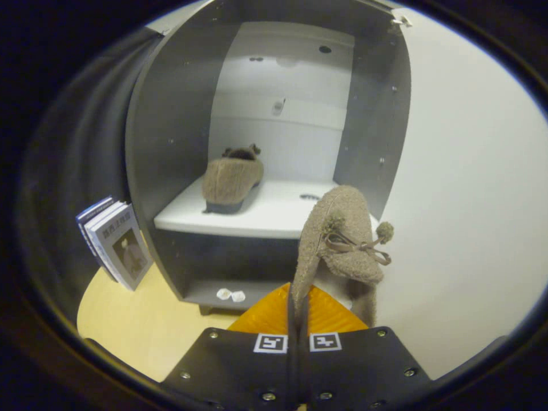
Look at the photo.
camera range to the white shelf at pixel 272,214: 28 centimetres
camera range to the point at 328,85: 33 centimetres
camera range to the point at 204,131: 37 centimetres
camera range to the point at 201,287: 32 centimetres
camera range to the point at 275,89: 34 centimetres
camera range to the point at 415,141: 18 centimetres
